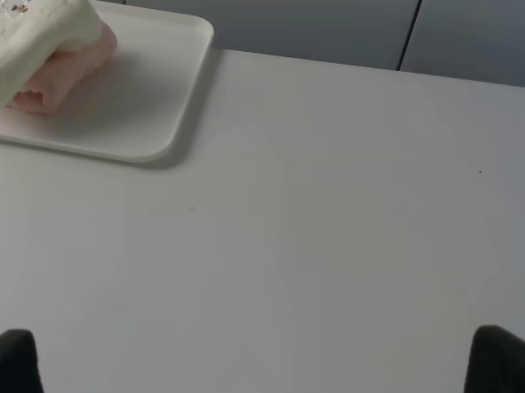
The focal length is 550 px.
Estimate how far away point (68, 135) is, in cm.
55.1
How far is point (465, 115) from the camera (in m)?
0.613
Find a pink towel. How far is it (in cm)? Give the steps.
Position in the image: (40, 96)
Endpoints: (50, 57), (76, 85)
Size in pixels = √((76 − 50)² + (85 − 57)²) = 38 px
Real size ≈ 4.0 cm
Distance = focal length × real size / size in pixels = 550 × 4.0 / 38 = 57.9 cm
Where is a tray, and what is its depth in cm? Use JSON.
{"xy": [123, 115], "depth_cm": 57.7}
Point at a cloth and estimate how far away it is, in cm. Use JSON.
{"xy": [2, 37], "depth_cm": 52.9}
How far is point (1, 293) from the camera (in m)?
0.419
